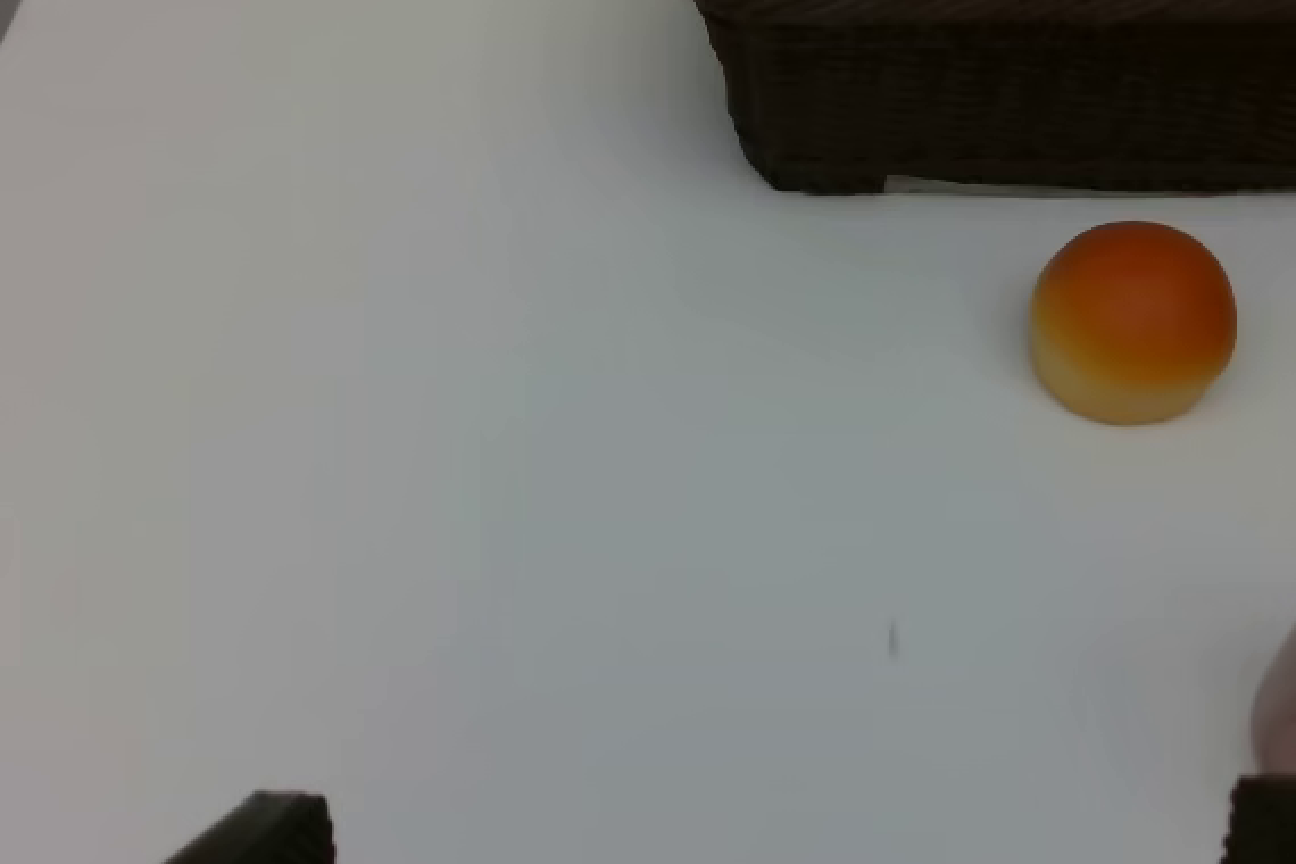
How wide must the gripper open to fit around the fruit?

approximately 6.5 cm

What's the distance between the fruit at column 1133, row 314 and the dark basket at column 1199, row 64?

approximately 9.0 cm

